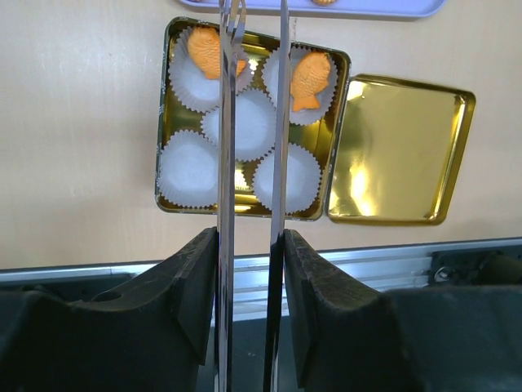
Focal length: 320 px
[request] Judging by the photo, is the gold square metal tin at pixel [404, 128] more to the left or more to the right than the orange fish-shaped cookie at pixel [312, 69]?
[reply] right
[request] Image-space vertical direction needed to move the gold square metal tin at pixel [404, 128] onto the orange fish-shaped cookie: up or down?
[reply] up
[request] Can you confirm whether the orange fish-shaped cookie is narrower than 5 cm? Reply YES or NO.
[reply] YES
